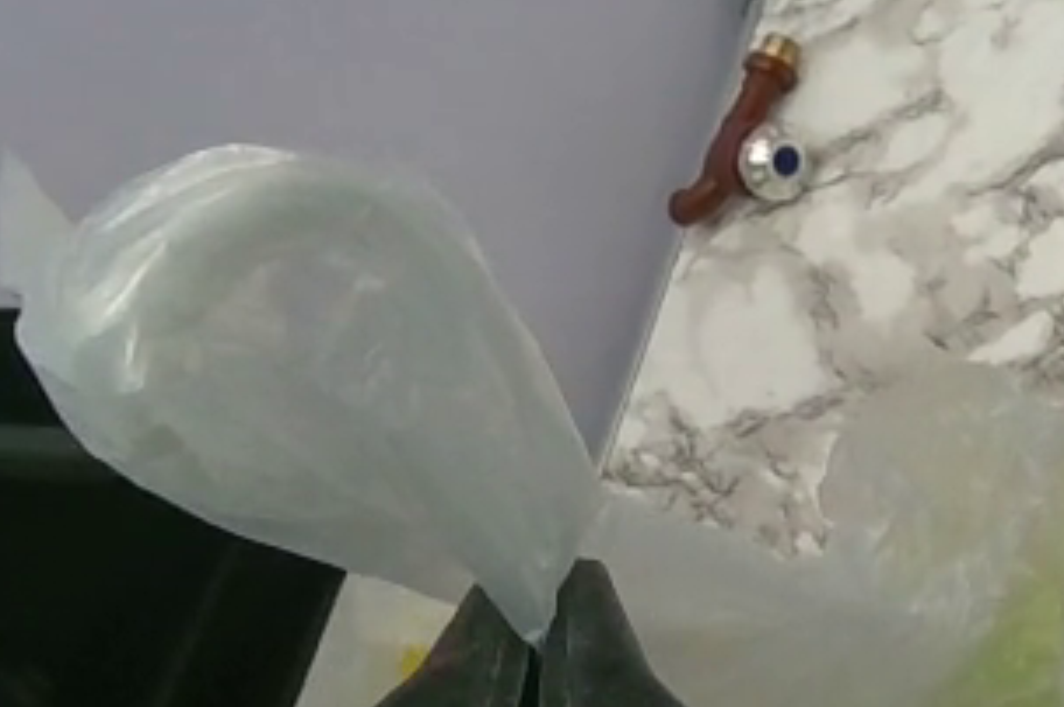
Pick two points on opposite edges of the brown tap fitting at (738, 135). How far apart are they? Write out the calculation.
Real size ≈ 10.9 cm
Endpoints: (690, 226), (791, 38)
Size in pixels = √((791 − 690)² + (226 − 38)²) = 213 px
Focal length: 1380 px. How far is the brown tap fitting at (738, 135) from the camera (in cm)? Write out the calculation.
Distance from the camera = focal length × real size ÷ size in pixels = 1380 × 10.9 ÷ 213 = 70.6 cm
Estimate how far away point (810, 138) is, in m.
0.690
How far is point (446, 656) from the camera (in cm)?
11.3
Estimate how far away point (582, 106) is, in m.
0.780
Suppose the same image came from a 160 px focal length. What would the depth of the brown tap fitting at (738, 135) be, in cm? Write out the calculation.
Distance from the camera = focal length × real size ÷ size in pixels = 160 × 10.9 ÷ 213 = 8.2 cm
